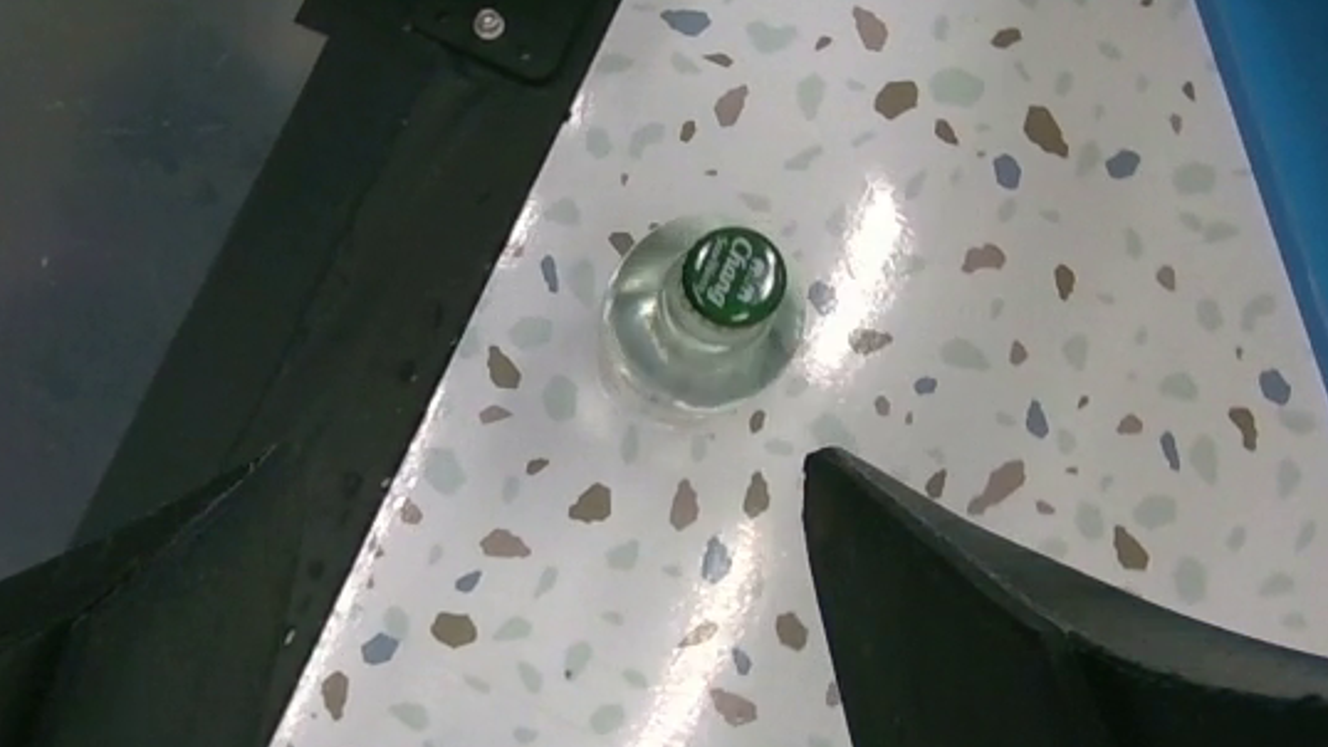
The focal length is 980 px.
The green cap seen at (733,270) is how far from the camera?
roughly 25.2 centimeters
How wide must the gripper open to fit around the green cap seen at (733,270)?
roughly 2.6 centimeters
